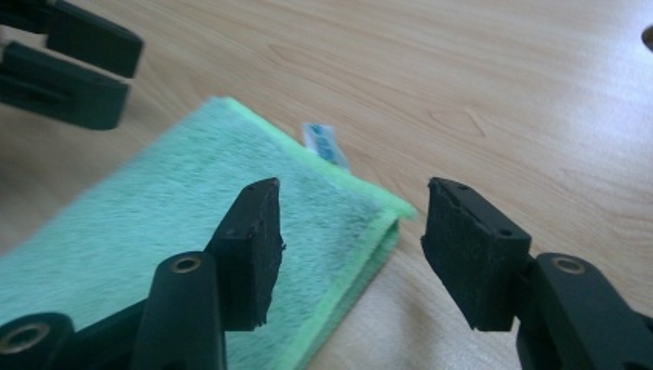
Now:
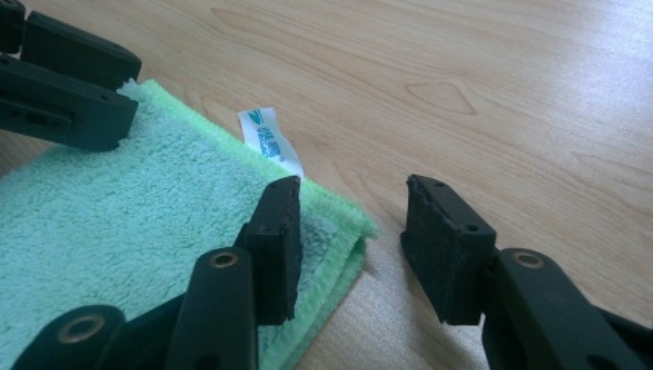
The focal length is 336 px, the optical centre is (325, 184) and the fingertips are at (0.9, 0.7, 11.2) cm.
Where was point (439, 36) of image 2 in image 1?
[456, 74]
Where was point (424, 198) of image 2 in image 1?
[450, 201]
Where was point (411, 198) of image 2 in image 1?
[433, 201]
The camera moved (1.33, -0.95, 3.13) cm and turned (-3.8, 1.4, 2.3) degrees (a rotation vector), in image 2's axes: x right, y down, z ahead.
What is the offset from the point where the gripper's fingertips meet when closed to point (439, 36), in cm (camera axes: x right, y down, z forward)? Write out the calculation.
In image 1: (456, 74)
Lens distortion: small
With the camera's turn undone = (456, 74) rotated by (3.8, -1.4, -2.3) degrees = (445, 45)
Parallax in y = 45 - 36 = 9 px, too small to triangulate
Estimated depth: about 16.3 cm
Right of the camera = (x - centre x) * depth / focal length = (439 - 325) * 16.3 / 336 = 5.5 cm
Down from the camera = (y - centre y) * depth / focal length = (36 - 184) * 16.3 / 336 = -7.2 cm
Offset = (right, down, depth) - fingertips = (5.5, -7.2, 16.3) - (0.9, 0.7, 11.2) = (4.6, -7.9, 5.1) cm
Between the fingers? no
